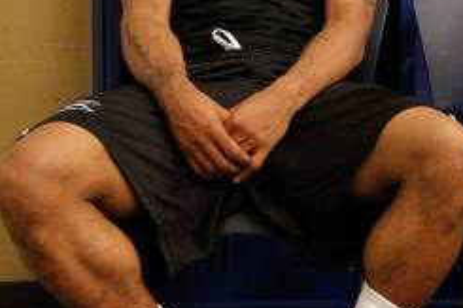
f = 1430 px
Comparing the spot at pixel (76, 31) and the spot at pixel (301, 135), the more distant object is the spot at pixel (76, 31).
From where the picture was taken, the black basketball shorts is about two hundred twelve centimetres away.
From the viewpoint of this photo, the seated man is two hundred fifteen centimetres away.
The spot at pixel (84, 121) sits two hundred nine centimetres from the camera.
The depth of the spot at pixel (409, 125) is two hundred three centimetres.
